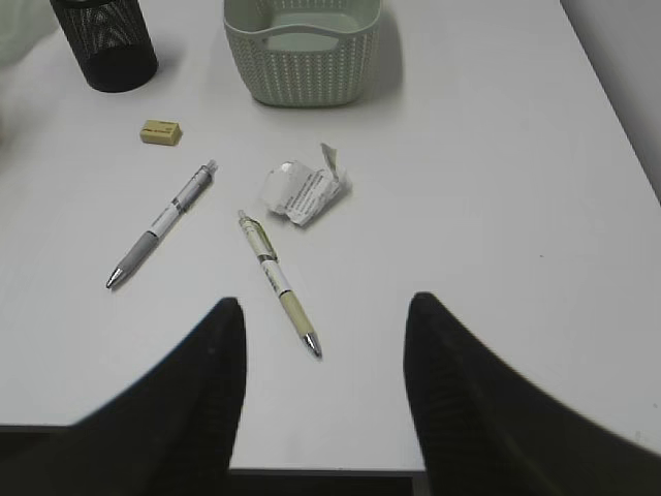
How far is the fingertip position from the basket seen at (309, 72)?
39.6cm
How much left-right adjustment before the fingers are lined up with the crumpled waste paper seen at (305, 192)?
left by 1.4cm
Ignoring left-right and up-down, how far ahead of the fingers along the approach axis is the crumpled waste paper seen at (305, 192)?
30.1cm
